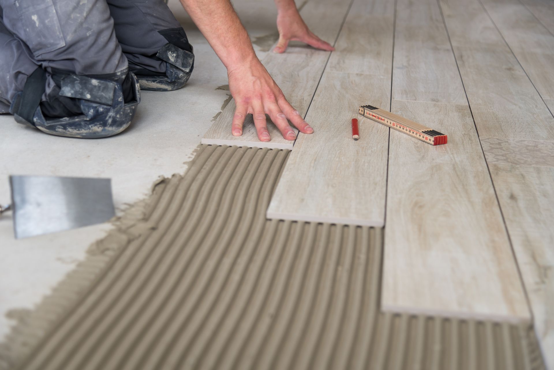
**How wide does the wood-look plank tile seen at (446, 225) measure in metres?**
0.21

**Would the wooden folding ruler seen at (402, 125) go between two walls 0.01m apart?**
No

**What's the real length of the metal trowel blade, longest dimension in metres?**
0.18

